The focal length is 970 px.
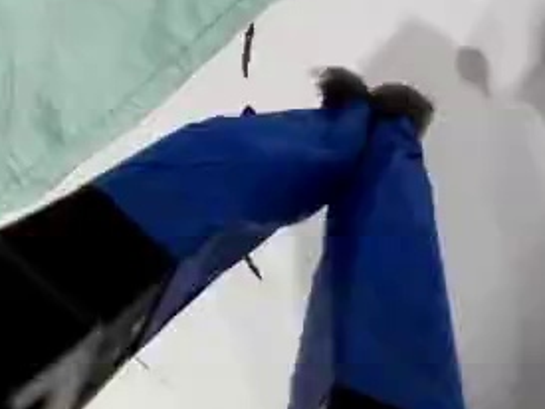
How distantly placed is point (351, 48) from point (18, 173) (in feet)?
0.339

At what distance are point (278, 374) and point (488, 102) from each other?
0.076 metres

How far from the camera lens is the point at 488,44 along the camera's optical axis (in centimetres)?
16.9

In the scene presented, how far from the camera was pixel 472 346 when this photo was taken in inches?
7.10

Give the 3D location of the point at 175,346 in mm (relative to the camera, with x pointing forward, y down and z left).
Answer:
(225, 32, 22)

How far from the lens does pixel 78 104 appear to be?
0.760ft

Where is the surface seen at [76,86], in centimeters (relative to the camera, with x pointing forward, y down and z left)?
(23.1, -2.8, 4.6)

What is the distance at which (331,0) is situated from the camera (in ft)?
0.613

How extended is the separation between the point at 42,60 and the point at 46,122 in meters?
0.015

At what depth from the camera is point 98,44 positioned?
22.5cm

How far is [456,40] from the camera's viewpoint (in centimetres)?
17.2

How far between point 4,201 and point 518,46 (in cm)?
14.6

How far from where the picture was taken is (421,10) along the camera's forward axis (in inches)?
6.92

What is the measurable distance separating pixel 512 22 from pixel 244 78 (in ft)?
0.197

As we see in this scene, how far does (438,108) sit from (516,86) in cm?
1.6

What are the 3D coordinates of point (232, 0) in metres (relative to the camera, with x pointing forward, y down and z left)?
(0.200, -0.042, 0.008)

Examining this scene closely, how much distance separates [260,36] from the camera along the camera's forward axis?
0.198 m

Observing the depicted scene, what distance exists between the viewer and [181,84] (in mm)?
213
